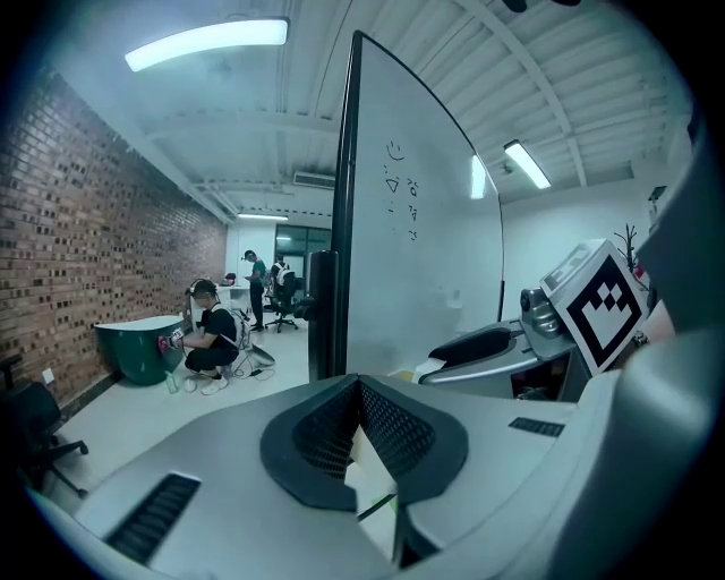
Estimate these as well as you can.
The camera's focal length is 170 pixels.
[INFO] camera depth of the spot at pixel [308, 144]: 74 in
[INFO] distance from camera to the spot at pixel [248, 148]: 69 in
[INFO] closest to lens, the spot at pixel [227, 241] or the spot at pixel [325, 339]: the spot at pixel [325, 339]
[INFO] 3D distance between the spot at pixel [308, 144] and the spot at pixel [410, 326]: 108 in
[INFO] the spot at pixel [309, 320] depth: 6 in
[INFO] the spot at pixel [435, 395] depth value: 3 in
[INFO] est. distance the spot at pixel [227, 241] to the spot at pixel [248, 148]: 96 in
